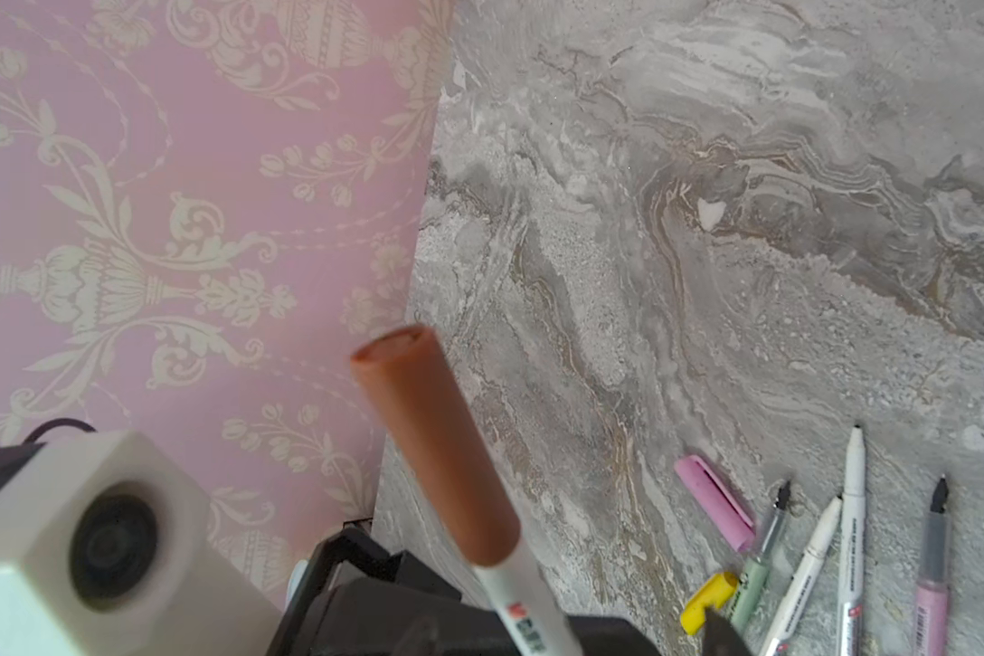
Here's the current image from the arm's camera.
If the camera's view of one object were obstructed by the other after lining them up, which would be doing the obstructing, the brown cap near <400, 366> or the pink cap near <695, 470>?
1. the brown cap 2. the pink cap

1. the brown cap

If you stood where the camera is, facing the same way, which way, left or right, would you turn your head to look straight at the pink cap near <695, 470>?
1. left 2. right

2. right

From the camera's view, which side of the pink cap near <695, 470> should I push, right or left, to slide it toward the brown cap near <400, 366>?
1. left 2. right

2. right

